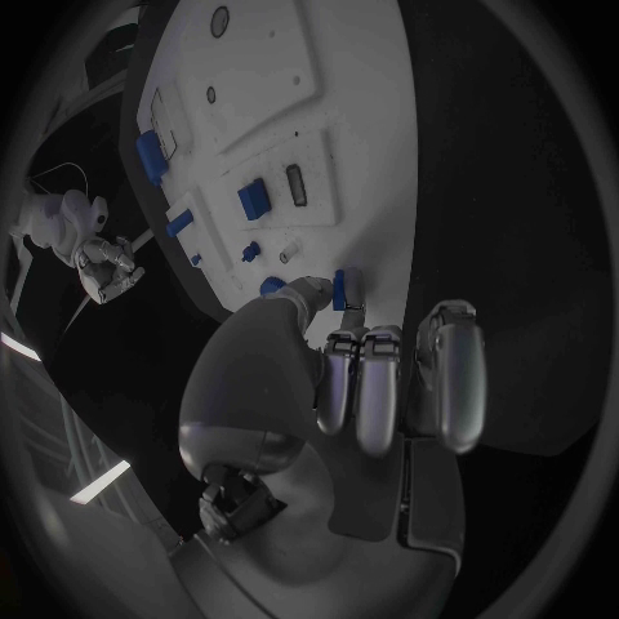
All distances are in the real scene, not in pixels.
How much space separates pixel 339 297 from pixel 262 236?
3.88 inches

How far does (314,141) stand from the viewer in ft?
0.27

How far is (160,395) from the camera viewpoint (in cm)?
97.0

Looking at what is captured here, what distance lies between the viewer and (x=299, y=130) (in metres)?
0.09

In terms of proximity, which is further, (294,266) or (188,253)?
(188,253)

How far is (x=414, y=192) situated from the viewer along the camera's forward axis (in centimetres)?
8.0

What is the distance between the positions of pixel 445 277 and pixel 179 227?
28.7cm

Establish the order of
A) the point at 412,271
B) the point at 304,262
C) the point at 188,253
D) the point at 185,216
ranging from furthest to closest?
the point at 188,253 → the point at 185,216 → the point at 304,262 → the point at 412,271

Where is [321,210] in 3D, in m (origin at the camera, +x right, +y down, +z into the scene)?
(0.006, -0.054, 0.110)

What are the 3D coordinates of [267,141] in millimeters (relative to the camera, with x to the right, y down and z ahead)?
(-33, -100, 103)

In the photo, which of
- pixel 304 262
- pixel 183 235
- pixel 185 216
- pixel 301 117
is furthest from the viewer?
pixel 183 235

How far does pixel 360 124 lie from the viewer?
0.07m

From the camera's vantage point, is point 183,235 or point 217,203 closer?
point 217,203

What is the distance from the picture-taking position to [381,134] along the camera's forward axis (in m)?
0.07

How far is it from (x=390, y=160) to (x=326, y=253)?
0.250 feet

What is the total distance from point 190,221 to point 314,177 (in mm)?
193

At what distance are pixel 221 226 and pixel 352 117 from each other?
0.19 m

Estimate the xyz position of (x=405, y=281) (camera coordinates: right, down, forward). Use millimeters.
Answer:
(67, -17, 116)

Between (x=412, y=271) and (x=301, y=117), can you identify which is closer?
(x=301, y=117)

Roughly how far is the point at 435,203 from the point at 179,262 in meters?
0.57

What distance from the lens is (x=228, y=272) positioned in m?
0.26

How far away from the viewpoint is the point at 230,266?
0.24 meters

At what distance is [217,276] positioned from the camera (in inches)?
11.64
